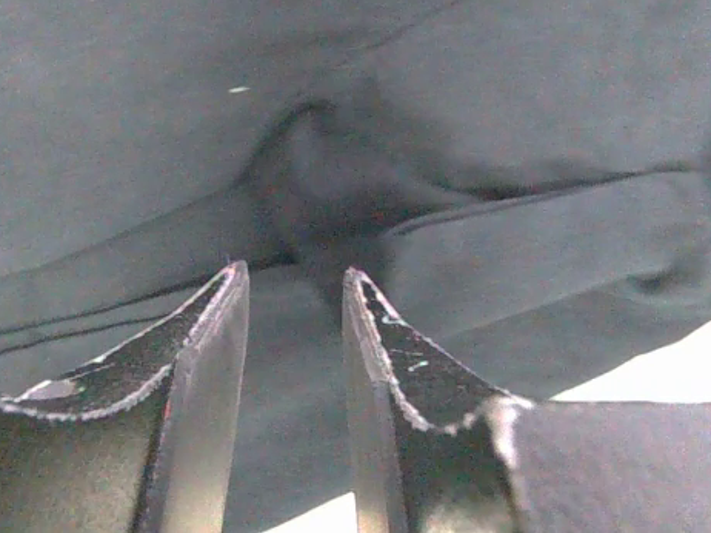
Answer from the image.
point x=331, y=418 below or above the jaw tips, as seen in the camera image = below
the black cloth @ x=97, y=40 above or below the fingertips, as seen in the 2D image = above
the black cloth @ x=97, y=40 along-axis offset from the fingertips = 66 millimetres
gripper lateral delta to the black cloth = left: 59 millimetres
